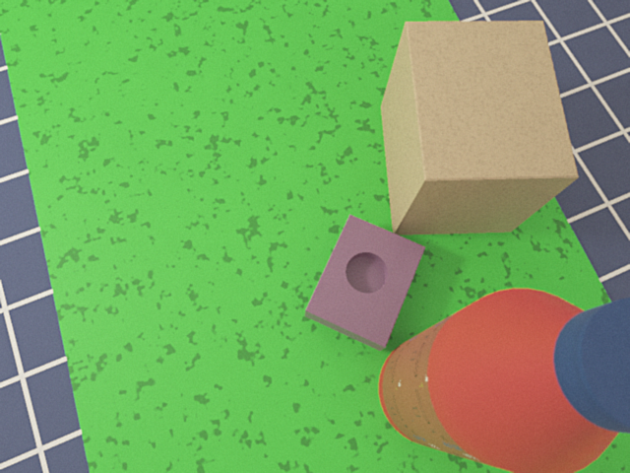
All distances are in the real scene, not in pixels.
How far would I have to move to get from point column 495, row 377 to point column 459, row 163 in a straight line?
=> 0.128 metres
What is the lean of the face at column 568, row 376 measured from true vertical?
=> 0°
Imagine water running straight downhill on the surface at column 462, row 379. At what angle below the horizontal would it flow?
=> 65°
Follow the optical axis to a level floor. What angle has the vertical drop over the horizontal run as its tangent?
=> 71°
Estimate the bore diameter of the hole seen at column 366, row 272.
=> 0.025 metres
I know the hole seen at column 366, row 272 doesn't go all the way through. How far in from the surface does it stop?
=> 0.009 metres
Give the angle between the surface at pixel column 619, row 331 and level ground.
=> 0°
